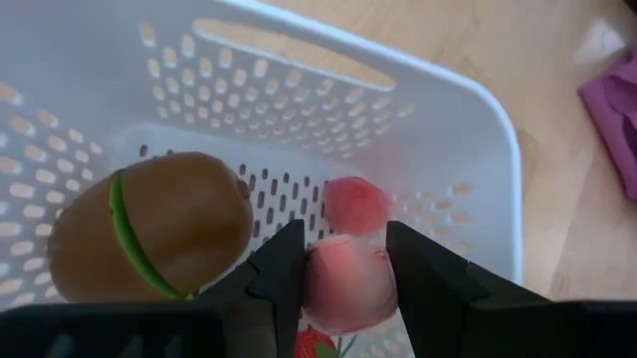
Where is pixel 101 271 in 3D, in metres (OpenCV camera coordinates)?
(-0.066, 0.027, 0.095)

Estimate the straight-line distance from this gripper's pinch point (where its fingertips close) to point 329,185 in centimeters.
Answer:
5.8

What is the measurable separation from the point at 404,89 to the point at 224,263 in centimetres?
8.8

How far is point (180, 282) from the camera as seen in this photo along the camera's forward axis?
0.102 meters

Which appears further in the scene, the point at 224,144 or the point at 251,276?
the point at 224,144

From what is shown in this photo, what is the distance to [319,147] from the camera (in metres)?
0.161

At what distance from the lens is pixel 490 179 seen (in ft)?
0.387

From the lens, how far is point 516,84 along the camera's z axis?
235 millimetres

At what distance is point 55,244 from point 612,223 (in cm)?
34.5

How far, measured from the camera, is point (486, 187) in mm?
119

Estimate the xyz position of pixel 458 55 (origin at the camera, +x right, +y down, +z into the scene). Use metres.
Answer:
(0.094, -0.087, 0.219)

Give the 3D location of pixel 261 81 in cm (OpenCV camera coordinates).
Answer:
(-2.1, -3.5, 11.2)

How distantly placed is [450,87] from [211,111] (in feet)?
0.303

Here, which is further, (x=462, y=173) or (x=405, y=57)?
(x=462, y=173)

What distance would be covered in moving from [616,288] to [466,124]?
0.746ft

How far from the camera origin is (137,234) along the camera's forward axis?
3.72 inches

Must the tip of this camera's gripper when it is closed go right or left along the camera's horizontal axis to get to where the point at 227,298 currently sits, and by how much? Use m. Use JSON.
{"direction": "left", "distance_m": 0.027}

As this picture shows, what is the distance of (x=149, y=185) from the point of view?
0.323 feet

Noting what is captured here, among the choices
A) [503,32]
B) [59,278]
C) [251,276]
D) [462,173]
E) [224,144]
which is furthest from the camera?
[503,32]

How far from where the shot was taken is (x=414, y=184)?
150 millimetres

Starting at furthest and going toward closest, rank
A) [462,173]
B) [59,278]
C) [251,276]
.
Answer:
[462,173], [59,278], [251,276]

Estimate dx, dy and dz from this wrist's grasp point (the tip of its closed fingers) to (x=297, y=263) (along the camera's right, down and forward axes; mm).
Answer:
(-16, 2, -27)

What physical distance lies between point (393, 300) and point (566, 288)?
205 millimetres

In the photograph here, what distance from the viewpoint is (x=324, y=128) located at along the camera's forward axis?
0.145 m

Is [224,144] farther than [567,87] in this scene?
No

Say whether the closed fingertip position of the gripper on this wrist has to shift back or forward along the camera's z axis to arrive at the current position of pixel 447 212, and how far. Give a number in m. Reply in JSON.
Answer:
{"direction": "forward", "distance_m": 0.023}

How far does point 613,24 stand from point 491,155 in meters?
0.301
